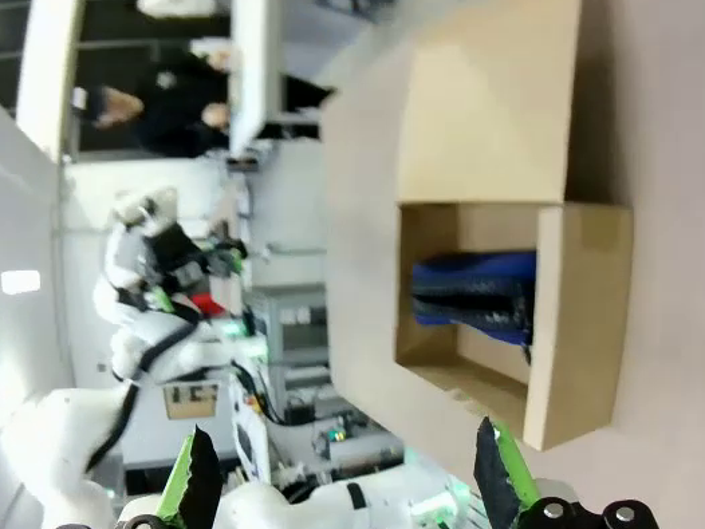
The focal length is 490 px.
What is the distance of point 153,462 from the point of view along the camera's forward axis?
508.6cm

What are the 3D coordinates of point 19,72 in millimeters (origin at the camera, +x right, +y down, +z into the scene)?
(-3956, -2381, 4599)

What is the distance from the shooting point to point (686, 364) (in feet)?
0.957

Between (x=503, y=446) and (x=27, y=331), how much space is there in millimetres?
4570

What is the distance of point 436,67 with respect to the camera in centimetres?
46.8

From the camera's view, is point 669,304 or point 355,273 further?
point 355,273

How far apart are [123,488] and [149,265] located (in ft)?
18.250

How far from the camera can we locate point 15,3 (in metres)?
4.507

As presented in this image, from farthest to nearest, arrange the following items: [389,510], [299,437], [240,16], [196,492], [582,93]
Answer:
[299,437] → [240,16] → [389,510] → [582,93] → [196,492]

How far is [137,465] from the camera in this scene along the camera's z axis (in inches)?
197.58

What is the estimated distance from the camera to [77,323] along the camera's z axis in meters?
5.084

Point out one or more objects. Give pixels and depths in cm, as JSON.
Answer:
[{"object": "box", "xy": [586, 323], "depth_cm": 32.3}]

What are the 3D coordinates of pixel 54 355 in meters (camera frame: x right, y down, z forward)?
(-3.129, 0.919, 4.417)

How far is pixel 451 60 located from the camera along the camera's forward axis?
44.2cm

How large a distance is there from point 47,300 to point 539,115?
5.246 m

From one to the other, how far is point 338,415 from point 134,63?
196.83 inches

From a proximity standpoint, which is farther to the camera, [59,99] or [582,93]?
[59,99]

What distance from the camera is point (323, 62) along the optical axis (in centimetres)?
338.3
